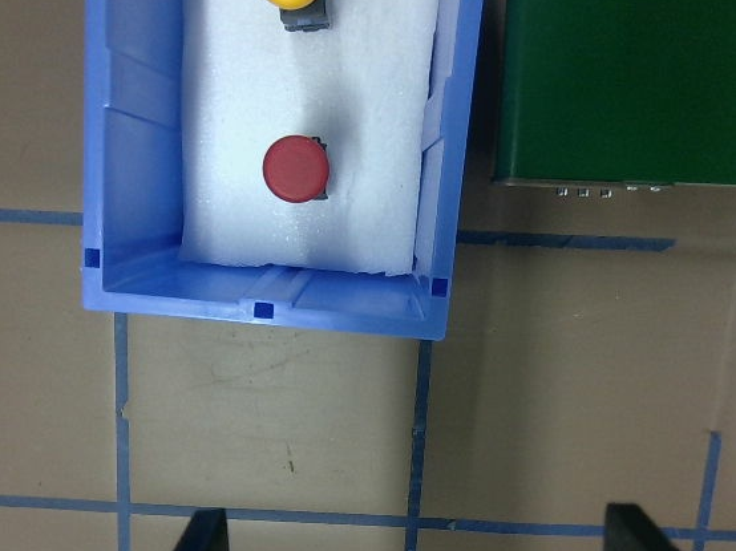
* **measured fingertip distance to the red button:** 23.9 centimeters
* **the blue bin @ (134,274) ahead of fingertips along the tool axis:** 21.8 centimeters
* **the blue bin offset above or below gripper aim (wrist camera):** up: 5.0 centimeters
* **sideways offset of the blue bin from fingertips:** left: 15.2 centimeters
